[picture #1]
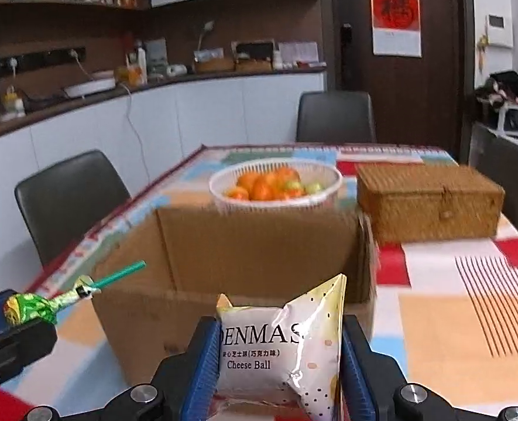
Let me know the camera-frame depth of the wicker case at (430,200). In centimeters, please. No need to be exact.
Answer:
54 cm
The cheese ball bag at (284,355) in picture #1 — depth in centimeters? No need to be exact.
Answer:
10 cm
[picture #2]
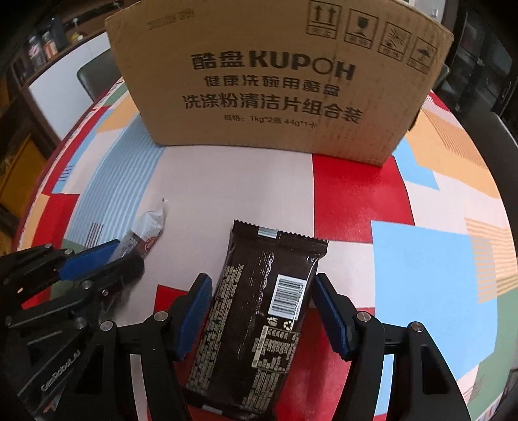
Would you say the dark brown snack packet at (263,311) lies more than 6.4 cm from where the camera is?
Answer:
yes
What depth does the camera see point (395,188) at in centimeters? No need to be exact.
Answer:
16 cm
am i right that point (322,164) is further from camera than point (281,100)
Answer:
yes
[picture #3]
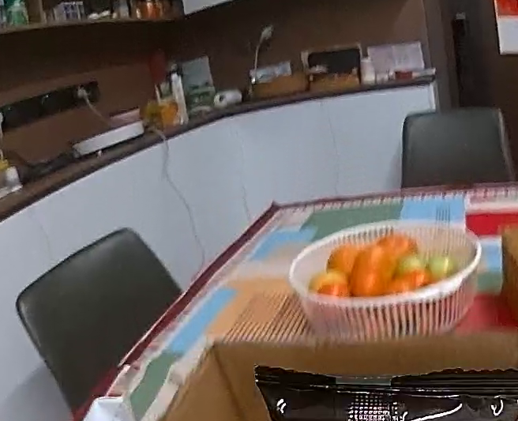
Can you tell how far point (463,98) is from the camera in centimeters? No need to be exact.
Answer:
223 cm
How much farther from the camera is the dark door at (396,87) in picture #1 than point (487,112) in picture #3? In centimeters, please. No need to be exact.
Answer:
65 cm
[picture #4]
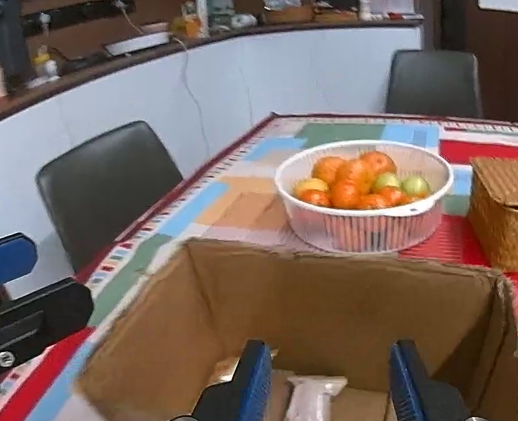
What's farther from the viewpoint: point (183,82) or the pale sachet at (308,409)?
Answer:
point (183,82)
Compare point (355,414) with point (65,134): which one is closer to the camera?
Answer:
point (355,414)
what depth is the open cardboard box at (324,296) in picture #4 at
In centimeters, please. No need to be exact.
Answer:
28 cm
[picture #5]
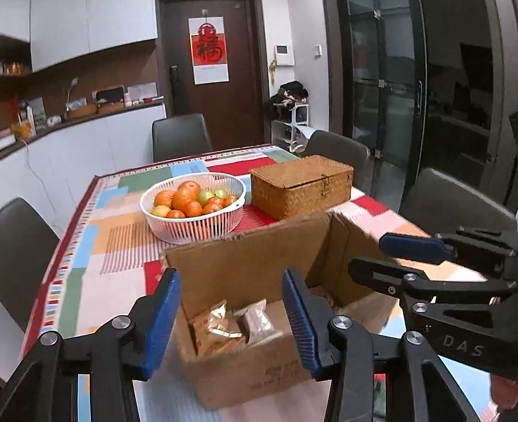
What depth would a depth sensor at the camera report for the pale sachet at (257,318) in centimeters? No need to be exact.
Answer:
33 cm
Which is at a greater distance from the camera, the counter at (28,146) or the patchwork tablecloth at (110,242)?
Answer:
the counter
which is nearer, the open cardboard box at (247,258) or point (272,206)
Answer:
the open cardboard box at (247,258)
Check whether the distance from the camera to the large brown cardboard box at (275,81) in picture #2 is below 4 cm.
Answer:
no
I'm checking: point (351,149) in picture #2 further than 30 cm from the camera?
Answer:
no
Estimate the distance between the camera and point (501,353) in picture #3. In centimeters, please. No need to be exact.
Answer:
27 cm
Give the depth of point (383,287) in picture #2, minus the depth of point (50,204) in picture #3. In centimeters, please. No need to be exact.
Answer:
-111 cm
